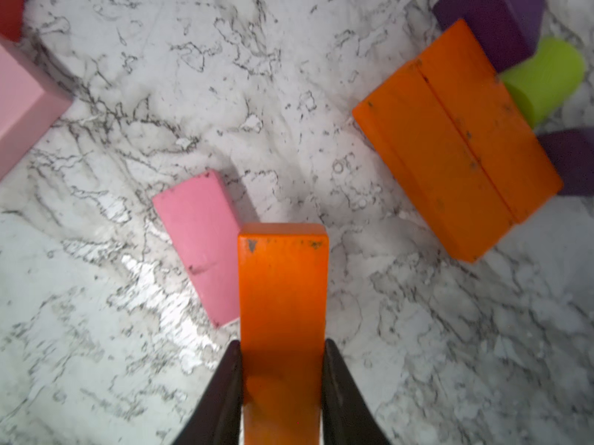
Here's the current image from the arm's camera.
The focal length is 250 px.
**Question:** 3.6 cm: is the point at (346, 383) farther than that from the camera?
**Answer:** yes

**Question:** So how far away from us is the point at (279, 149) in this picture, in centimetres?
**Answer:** 12.1 cm

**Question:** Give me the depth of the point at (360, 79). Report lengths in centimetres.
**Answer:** 12.3 cm

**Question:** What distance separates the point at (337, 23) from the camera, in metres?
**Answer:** 0.119 m

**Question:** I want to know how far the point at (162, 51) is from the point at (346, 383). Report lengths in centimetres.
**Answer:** 14.3 cm

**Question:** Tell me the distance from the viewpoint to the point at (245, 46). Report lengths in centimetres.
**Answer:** 11.4 cm

